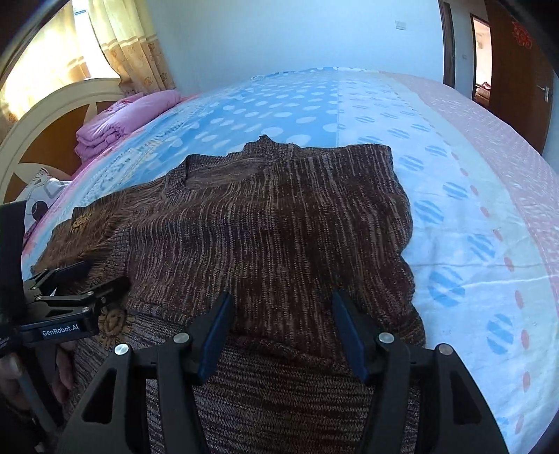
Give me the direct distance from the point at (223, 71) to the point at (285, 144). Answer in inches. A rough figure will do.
Around 84 inches

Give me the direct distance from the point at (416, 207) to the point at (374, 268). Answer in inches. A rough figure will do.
Around 3 inches

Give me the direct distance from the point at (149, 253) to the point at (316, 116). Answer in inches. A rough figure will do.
Around 12 inches

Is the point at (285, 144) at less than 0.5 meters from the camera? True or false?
True

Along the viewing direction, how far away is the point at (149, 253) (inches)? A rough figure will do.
Around 6 inches

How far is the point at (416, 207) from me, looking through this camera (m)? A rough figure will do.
Around 0.15 meters

